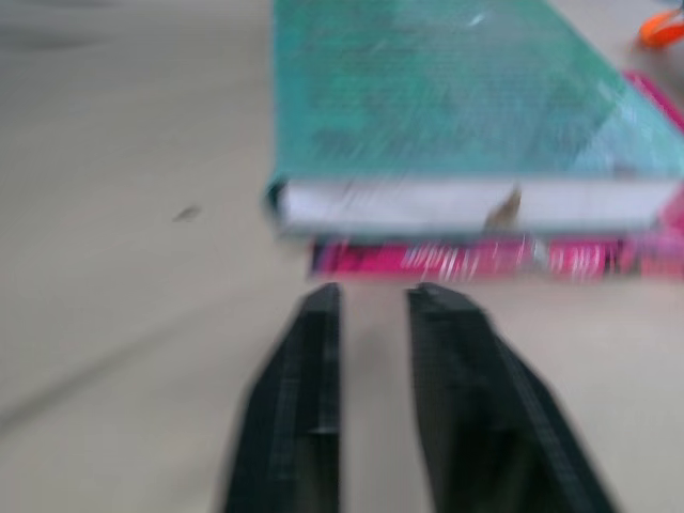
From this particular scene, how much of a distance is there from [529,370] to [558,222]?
4.40 inches

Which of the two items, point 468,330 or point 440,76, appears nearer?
point 468,330

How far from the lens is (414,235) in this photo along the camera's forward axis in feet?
0.520

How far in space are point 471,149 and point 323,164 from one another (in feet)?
0.188

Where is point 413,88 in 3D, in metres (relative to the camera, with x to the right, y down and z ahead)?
(0.033, -0.073, 0.183)

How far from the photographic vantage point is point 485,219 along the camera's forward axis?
15.6 cm

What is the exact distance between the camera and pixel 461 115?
0.564 ft

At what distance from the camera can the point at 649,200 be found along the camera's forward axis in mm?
159

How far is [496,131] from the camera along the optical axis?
0.548ft

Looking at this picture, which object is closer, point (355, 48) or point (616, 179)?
point (616, 179)

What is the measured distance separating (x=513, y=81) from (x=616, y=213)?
77 mm

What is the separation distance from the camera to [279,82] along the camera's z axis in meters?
0.182

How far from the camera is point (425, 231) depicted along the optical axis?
6.20 inches

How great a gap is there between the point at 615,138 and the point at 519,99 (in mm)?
42

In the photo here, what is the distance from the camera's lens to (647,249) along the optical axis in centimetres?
16.2

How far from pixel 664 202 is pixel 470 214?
0.249 feet

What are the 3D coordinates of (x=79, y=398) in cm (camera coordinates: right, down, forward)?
(-7.8, 4.3, 12.5)

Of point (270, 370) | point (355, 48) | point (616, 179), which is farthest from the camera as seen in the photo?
point (355, 48)

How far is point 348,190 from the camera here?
0.148 m

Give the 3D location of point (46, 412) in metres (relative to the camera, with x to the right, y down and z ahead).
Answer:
(-0.086, 0.046, 0.122)

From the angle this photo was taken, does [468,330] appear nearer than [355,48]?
Yes

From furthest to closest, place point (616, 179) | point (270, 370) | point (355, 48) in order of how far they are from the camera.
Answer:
point (355, 48) > point (616, 179) > point (270, 370)

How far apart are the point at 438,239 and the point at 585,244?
6.0 cm
